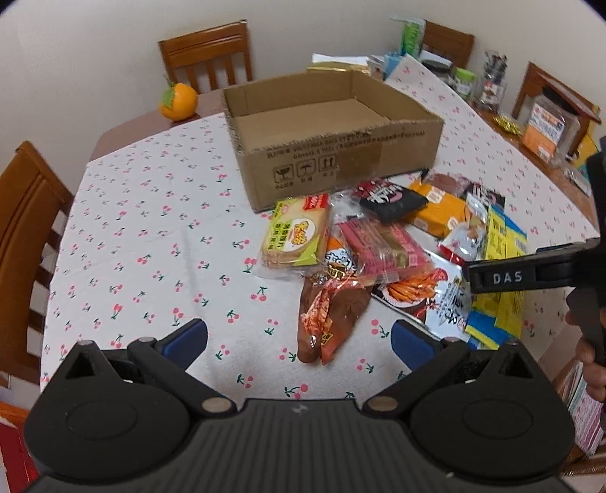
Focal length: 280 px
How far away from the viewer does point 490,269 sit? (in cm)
15.3
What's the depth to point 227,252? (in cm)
27.6
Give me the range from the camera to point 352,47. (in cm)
116.7
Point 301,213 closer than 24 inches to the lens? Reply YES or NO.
YES
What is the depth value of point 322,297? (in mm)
214
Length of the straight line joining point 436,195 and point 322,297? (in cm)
17.2
